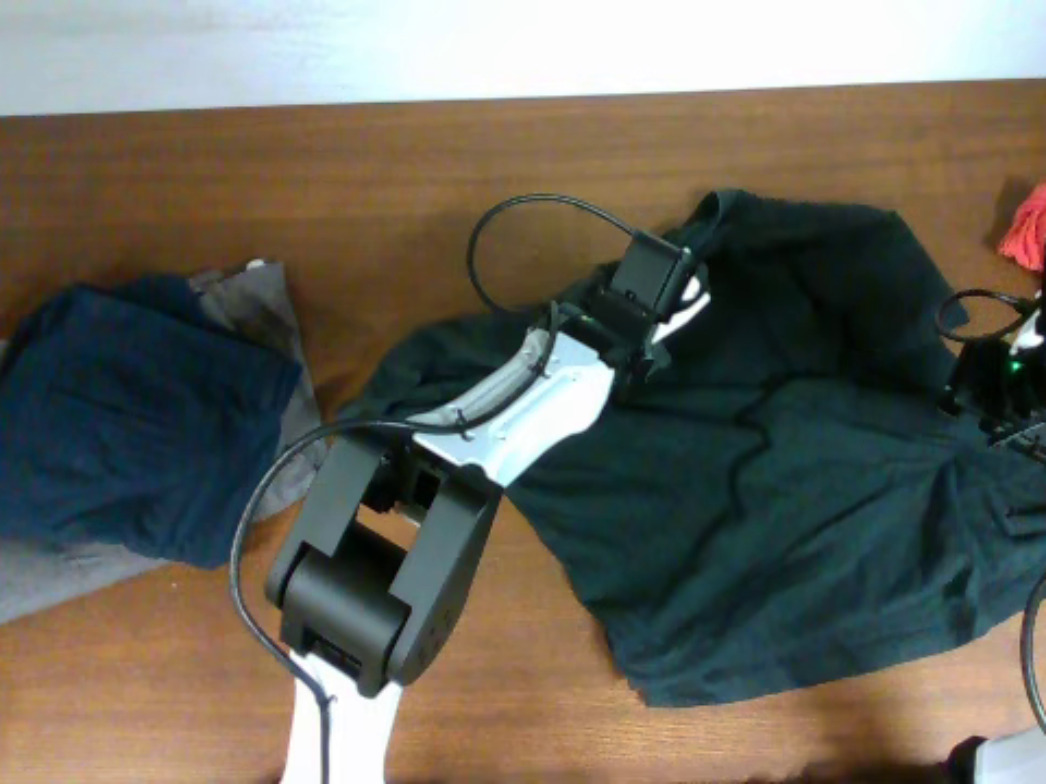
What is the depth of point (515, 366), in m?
0.625
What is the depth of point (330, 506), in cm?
52.1
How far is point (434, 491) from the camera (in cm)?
54.0
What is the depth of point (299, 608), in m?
0.529
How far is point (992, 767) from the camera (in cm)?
66.5
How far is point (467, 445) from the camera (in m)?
0.543
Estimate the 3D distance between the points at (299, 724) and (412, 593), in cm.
15.6
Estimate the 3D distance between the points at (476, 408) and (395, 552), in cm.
9.3
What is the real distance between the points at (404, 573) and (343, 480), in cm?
5.9
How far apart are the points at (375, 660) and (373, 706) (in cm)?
5.2
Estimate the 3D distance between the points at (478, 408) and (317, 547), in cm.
11.8
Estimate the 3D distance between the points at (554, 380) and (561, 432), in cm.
4.1
